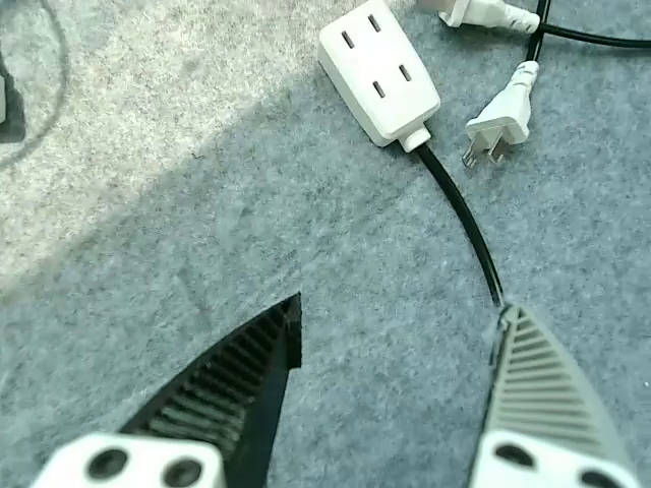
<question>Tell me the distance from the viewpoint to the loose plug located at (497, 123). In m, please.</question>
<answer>0.187 m</answer>
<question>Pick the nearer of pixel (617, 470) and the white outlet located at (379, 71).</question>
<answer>Pixel (617, 470)</answer>
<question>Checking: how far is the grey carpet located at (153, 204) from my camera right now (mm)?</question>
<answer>186 mm</answer>
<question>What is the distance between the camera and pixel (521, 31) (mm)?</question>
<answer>197 mm</answer>
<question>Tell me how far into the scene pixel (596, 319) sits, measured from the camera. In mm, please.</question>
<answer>193 mm</answer>
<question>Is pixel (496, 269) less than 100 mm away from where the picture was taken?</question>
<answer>No</answer>
